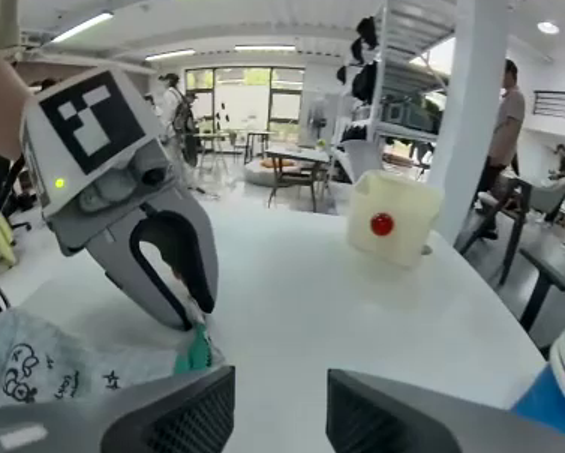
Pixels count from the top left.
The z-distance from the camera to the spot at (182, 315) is 16 centimeters.
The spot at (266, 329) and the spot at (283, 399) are 7 centimeters apart.
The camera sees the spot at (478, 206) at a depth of 129 centimeters.
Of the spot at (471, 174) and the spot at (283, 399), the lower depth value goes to the spot at (283, 399).
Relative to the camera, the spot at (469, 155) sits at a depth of 108 centimeters.
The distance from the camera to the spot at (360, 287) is 25 centimeters.
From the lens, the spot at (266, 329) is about 18 centimeters away.
